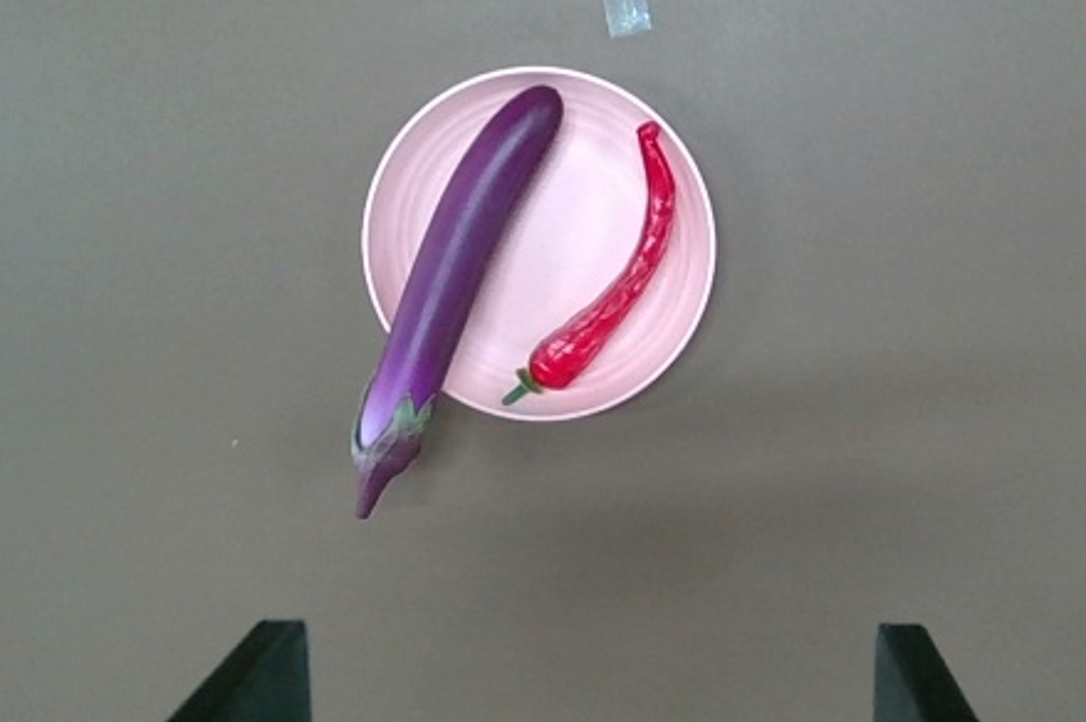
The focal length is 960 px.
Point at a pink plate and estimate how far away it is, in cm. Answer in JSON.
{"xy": [567, 246], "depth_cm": 55.1}
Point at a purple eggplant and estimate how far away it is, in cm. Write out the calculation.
Pixel: (491, 179)
Edges: (359, 488), (531, 88)
Size in pixels = √((531 − 359)² + (488 − 88)²) = 435 px
Actual size ≈ 23.5 cm
Depth = focal length × actual size ÷ size in pixels = 960 × 23.5 ÷ 435 = 51.9 cm
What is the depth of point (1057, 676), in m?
0.57
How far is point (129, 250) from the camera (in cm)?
56.9
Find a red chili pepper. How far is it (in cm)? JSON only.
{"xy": [562, 357], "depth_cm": 53.8}
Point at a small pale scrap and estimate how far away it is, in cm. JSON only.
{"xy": [629, 18], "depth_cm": 54.3}
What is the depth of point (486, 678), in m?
0.59
